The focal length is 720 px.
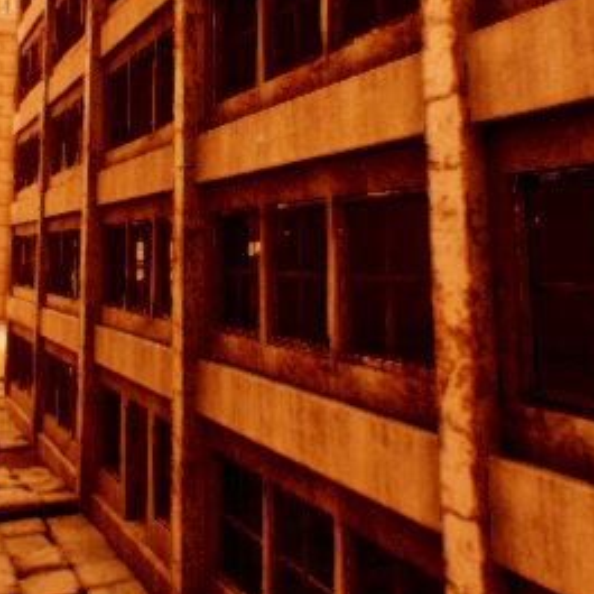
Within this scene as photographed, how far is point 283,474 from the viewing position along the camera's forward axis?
816 centimetres

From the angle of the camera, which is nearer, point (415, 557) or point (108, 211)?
point (415, 557)

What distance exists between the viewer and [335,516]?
291 inches

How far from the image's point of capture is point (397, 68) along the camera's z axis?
236 inches

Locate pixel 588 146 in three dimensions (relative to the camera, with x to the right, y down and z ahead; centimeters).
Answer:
(180, -99, 474)

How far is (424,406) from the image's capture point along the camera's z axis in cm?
621

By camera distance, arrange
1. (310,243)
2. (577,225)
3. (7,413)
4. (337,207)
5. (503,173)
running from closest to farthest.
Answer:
1. (503,173)
2. (337,207)
3. (577,225)
4. (310,243)
5. (7,413)

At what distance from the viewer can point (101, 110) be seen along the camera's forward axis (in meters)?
13.8

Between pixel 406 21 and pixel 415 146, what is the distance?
110 cm

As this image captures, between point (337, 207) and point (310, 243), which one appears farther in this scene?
point (310, 243)

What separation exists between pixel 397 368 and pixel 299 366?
1.50m

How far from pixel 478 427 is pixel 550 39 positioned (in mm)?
2678

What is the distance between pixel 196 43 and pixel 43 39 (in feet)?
35.4

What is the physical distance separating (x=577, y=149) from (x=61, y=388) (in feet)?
47.8

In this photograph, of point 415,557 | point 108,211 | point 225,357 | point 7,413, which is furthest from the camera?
point 7,413

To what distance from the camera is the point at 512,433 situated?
5.48 m

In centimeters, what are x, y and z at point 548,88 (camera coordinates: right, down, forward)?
(160, -139, 478)

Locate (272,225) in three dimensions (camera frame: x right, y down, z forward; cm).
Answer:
(-32, -87, 831)

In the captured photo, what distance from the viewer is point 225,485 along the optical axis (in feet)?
33.2

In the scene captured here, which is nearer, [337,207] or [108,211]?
[337,207]

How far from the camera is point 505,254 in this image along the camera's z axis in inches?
212

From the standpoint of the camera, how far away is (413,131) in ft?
19.3

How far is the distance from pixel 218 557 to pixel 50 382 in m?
9.83
